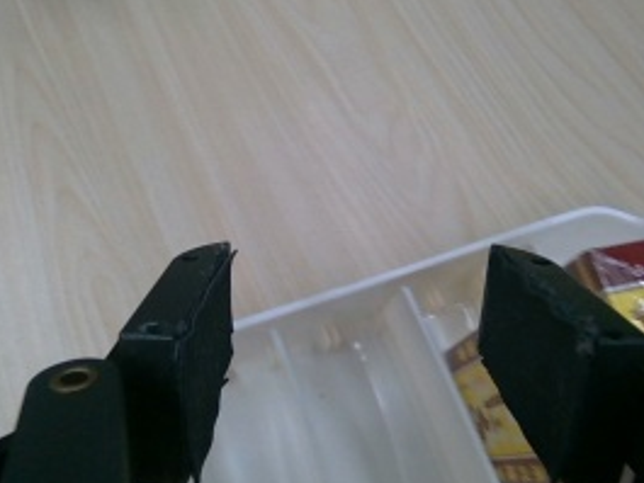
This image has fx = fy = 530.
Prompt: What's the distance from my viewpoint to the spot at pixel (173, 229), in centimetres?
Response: about 25.8 centimetres

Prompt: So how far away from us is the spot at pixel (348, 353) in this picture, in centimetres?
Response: about 23.9 centimetres

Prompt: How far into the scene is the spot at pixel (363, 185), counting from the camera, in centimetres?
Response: about 27.9 centimetres

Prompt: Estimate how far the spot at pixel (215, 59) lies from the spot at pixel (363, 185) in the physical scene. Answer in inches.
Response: about 4.5 inches

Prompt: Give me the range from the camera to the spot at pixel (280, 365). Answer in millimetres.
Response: about 230 millimetres

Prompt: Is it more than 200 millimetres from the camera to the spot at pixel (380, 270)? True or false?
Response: true

